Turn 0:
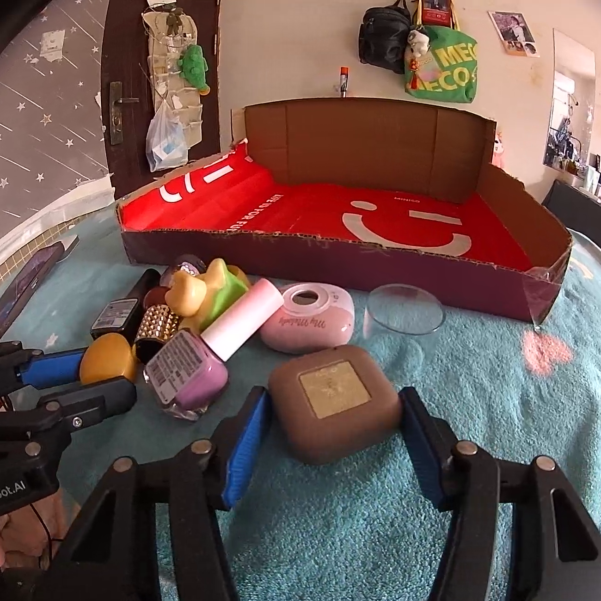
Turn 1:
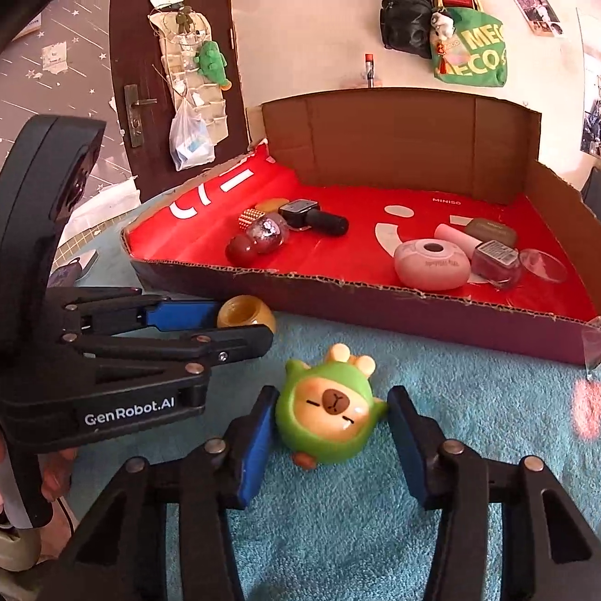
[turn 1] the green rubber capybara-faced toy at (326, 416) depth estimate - 9.5 centimetres.
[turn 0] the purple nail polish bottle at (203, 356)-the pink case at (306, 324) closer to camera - The purple nail polish bottle.
